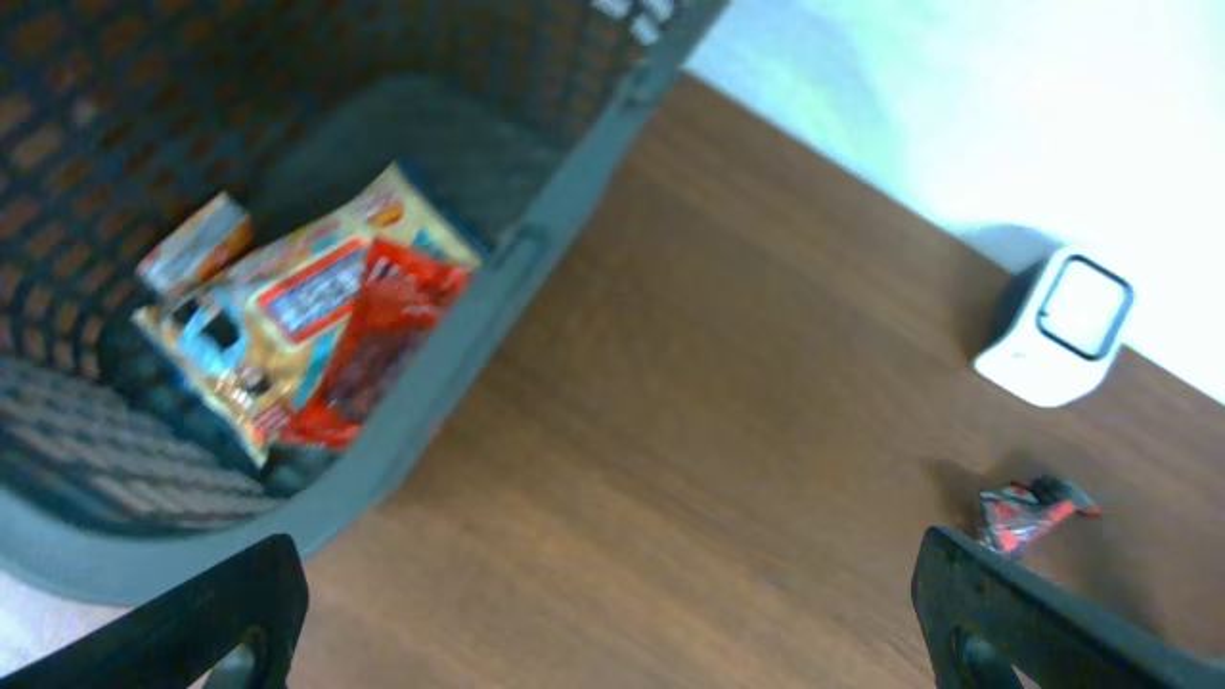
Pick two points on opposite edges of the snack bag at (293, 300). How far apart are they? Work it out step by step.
Real span: about 20.2 cm
Edge pixels: (197, 391), (412, 189)
Span in the image = sqrt((412 - 197)^2 + (391 - 189)^2) = 295 px
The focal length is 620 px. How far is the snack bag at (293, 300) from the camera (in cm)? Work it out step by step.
Distance from the camera = focal length * real span / span in the image = 620 * 20.2 / 295 = 42.5 cm
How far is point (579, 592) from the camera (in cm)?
46.1
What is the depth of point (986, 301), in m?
0.645
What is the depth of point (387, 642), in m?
0.424
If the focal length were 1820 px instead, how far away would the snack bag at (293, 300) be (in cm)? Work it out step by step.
Distance from the camera = focal length * real span / span in the image = 1820 * 20.2 / 295 = 124.6 cm
